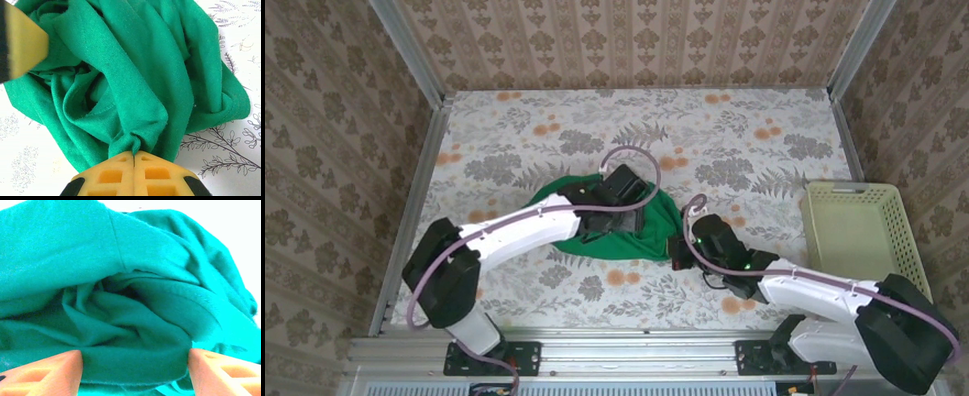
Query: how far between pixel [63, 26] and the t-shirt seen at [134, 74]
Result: 2.3 inches
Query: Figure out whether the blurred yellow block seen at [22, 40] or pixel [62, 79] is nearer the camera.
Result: the blurred yellow block seen at [22, 40]
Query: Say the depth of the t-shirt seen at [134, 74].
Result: 3.8 inches
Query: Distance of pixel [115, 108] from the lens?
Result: 4.6 inches
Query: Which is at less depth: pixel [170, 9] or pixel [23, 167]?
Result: pixel [170, 9]
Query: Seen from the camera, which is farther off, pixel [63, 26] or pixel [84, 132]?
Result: pixel [84, 132]
